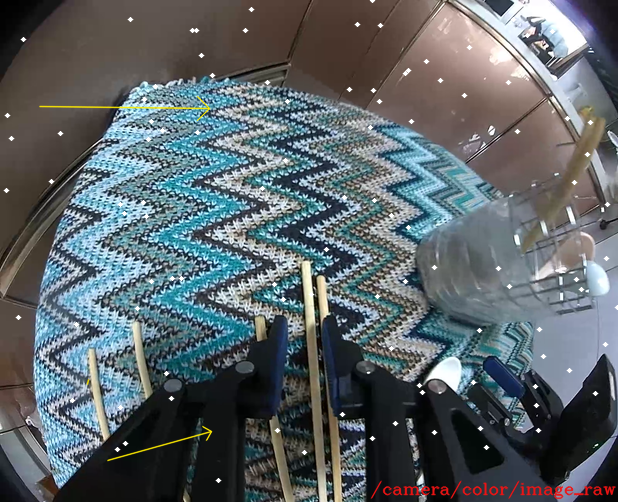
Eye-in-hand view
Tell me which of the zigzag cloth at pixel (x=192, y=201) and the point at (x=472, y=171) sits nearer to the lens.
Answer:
zigzag cloth at pixel (x=192, y=201)
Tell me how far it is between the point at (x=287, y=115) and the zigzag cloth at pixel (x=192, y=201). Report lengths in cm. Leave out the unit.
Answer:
12
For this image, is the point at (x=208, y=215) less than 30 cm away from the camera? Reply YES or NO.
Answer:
YES
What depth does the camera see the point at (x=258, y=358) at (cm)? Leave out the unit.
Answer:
9
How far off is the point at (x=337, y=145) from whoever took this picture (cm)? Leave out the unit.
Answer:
19
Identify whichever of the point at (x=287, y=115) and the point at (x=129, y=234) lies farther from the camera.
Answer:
point at (x=287, y=115)
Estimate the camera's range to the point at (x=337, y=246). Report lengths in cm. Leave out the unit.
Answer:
16
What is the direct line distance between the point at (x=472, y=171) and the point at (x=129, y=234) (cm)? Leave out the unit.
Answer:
41
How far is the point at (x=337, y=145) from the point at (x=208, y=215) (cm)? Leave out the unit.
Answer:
13
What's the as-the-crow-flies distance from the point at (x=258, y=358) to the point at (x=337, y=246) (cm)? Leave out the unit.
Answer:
10
